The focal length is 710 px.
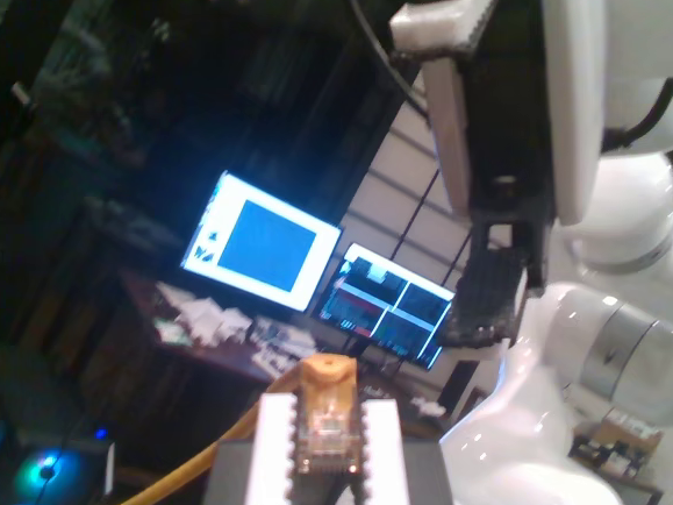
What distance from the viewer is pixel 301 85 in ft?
9.625

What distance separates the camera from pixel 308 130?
2978mm

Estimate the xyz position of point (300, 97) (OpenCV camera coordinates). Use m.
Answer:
(-0.149, -0.641, 2.941)

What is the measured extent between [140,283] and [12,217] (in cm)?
85.3

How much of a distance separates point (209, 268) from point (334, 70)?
1.298 metres

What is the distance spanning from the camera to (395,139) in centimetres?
299.4

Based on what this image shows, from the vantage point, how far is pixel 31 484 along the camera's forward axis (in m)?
1.523

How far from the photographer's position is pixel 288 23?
2.858 m

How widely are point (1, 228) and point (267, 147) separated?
1.037 meters

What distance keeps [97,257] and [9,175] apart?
0.411 metres

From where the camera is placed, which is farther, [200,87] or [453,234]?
[453,234]

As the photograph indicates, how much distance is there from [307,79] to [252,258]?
1144 millimetres

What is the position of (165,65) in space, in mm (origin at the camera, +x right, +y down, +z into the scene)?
(-646, -705, 2707)

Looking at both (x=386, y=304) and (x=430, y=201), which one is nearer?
(x=386, y=304)

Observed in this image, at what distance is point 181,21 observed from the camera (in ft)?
8.860

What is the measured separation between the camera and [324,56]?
2.948 meters

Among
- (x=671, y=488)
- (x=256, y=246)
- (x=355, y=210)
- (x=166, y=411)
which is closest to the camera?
(x=256, y=246)

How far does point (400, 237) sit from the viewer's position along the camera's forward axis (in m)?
3.073

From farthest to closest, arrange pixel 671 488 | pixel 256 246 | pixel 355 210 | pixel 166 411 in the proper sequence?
pixel 355 210
pixel 671 488
pixel 166 411
pixel 256 246

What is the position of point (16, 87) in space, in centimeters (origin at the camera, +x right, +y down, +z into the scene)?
(-110.5, -56.8, 248.7)

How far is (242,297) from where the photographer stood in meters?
2.116

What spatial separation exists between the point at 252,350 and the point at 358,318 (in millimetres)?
856
